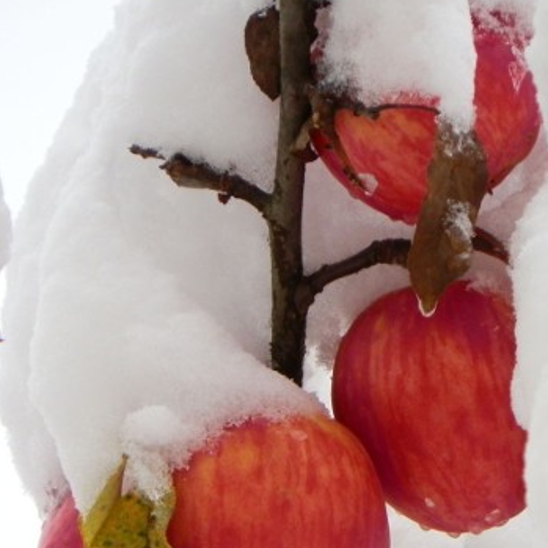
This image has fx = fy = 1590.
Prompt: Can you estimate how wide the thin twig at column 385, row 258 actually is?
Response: approximately 7 millimeters

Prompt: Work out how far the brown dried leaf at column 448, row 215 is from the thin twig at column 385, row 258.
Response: approximately 47 millimeters

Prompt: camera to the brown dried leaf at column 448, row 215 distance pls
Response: approximately 387 millimeters

